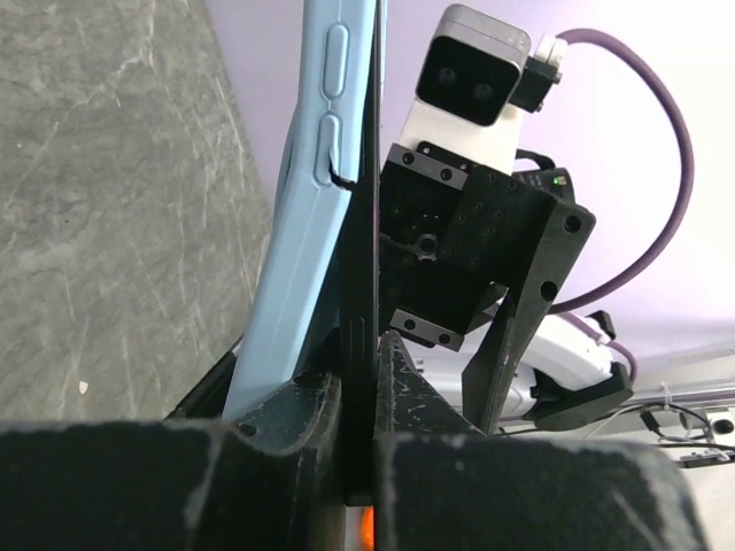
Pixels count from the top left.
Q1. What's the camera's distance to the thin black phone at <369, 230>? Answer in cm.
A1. 10.2 cm.

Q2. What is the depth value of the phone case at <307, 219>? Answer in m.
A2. 0.098 m.

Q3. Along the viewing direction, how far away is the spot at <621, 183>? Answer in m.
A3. 0.714 m.

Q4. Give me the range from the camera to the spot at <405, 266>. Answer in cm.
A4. 24.7 cm.

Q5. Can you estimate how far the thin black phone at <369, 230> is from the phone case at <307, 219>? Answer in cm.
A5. 1.3 cm.

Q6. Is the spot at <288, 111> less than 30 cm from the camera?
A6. No.

